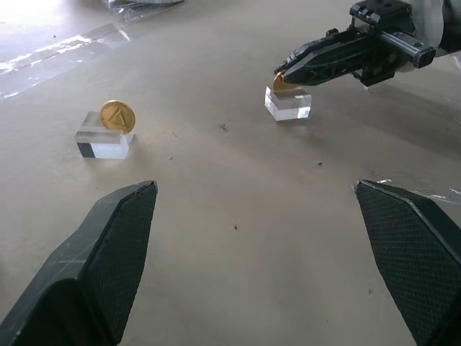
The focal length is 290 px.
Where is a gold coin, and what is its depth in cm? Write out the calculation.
Location: (117, 114)
Edges: (100, 110), (134, 121)
Apparent size = sqrt((134 - 100)^2 + (121 - 110)^2) = 36 px
Actual size ≈ 2.3 cm
Distance = focal length * actual size / apparent size = 290 * 2.3 / 36 = 18.5 cm
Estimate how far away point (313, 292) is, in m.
0.125
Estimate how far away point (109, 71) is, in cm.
25.6
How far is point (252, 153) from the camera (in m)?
0.189
